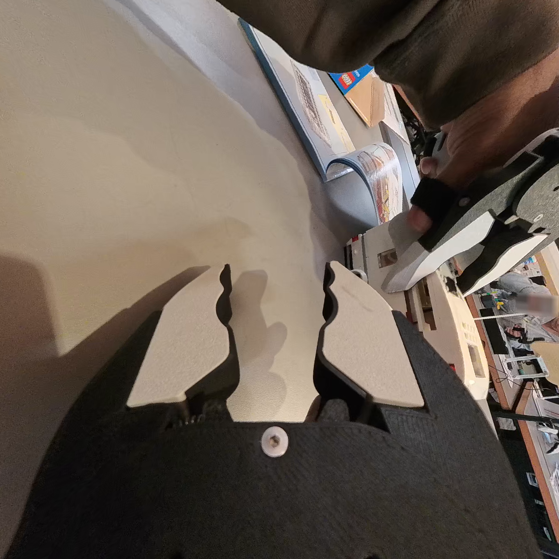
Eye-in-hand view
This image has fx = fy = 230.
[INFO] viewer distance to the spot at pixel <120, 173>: 13.6 cm
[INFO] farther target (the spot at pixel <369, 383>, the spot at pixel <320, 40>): the spot at pixel <320, 40>
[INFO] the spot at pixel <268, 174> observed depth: 22.2 cm
